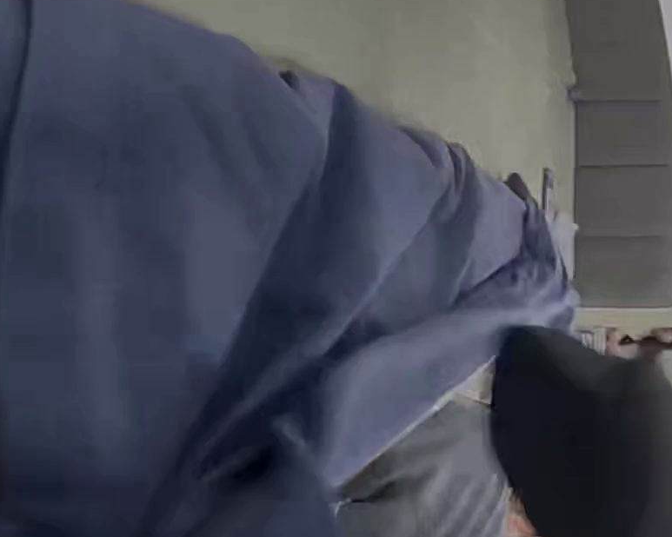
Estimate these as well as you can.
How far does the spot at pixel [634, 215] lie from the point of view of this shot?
Around 102.3 centimeters.
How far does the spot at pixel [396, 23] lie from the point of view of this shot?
Around 22.2 centimeters.
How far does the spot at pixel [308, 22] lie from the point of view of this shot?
Around 15.5 centimeters.
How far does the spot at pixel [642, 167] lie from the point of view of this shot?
Around 100.7 centimeters.
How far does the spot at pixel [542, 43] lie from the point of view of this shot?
Around 76.6 centimeters.
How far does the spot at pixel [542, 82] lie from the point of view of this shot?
Around 74.5 centimeters.
